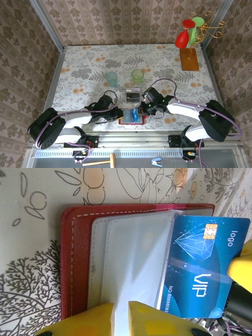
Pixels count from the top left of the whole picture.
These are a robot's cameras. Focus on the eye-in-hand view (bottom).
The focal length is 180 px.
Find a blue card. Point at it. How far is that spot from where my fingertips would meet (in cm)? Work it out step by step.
Where the fingertips would meet: at (121, 310), depth ≈ 9.4 cm
Blue card: at (201, 262), depth ≈ 13.0 cm
Ahead = object depth - fingertip depth = 13.0 - 9.4 = 3.6 cm
Right of the fingertips ≈ 5.9 cm
Down from the fingertips ≈ -2.1 cm
Distance = sqrt(ahead^2 + right^2 + down^2) = sqrt(3.6^2 + 5.9^2 + (-2.1)^2) = 7.2 cm
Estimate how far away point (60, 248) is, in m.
0.07
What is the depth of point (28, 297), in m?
0.07
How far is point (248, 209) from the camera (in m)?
0.33
